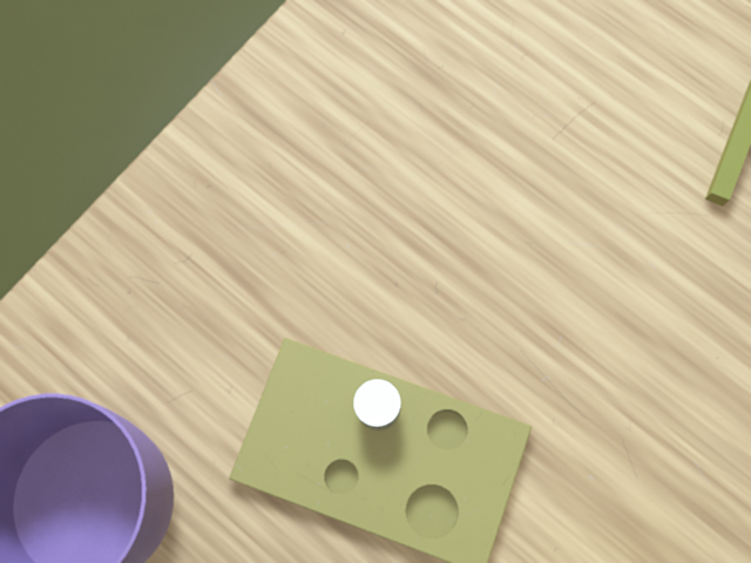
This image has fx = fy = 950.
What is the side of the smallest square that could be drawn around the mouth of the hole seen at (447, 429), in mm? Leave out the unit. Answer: 17
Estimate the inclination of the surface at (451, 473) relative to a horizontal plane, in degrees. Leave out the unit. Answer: 0
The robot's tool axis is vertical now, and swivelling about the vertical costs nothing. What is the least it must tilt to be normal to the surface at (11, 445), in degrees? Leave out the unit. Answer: 86
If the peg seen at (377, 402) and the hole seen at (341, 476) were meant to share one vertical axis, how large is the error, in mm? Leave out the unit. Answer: 32
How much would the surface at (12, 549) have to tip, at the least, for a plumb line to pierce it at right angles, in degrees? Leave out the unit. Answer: 84
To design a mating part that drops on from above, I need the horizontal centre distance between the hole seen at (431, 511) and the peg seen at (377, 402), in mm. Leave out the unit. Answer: 48
